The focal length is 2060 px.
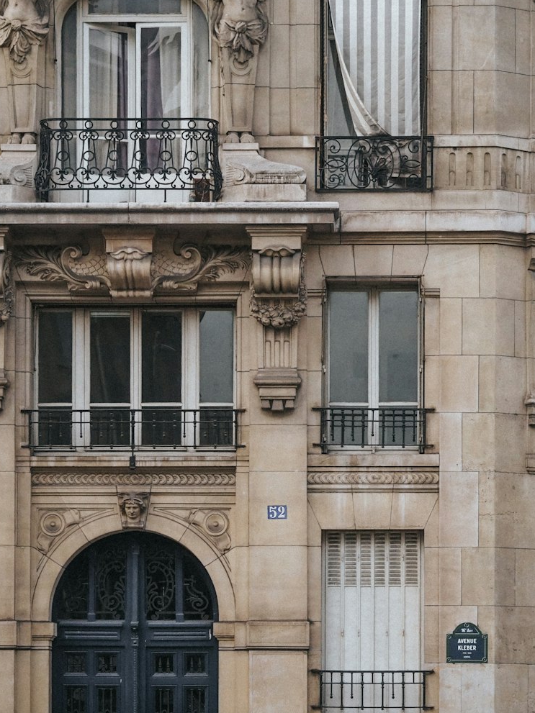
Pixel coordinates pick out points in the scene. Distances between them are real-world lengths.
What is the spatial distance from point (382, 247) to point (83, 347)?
419 centimetres

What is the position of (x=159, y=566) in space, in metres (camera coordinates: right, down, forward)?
(-1.43, 2.77, 27.14)

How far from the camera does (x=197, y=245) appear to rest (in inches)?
1061

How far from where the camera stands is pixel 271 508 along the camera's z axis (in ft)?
87.0

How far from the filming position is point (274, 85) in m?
27.2

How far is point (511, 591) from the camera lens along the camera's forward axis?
1043 inches

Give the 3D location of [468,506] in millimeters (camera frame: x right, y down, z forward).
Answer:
(2596, 1945, 26537)

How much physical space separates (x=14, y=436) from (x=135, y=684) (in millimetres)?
3601

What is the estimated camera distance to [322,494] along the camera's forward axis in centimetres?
2675

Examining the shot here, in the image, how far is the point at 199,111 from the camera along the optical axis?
27.5 m

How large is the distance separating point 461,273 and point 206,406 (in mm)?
3792

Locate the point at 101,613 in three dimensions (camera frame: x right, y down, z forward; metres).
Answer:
(-2.18, 3.38, 27.07)

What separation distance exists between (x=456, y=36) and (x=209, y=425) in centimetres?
609

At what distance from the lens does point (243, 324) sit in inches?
1063

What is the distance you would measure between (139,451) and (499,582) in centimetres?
499

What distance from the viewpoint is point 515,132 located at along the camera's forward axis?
2717 cm

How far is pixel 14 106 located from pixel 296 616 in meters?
7.62

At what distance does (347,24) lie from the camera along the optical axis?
27.2 m
